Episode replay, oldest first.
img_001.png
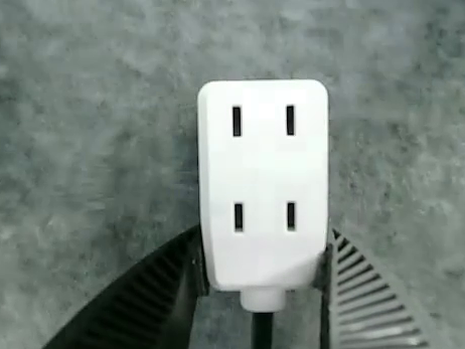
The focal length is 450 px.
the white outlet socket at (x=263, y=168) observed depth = 11 cm
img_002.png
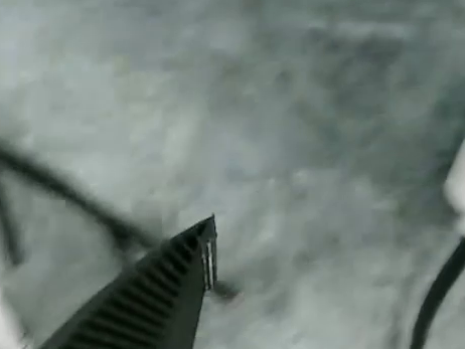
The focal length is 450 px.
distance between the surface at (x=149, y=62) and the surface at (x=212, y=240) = 6 cm
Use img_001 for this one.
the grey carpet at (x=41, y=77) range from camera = 14 cm
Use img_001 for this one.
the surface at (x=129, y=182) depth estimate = 14 cm
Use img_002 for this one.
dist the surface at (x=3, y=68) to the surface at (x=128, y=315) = 11 cm
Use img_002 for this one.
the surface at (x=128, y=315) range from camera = 9 cm
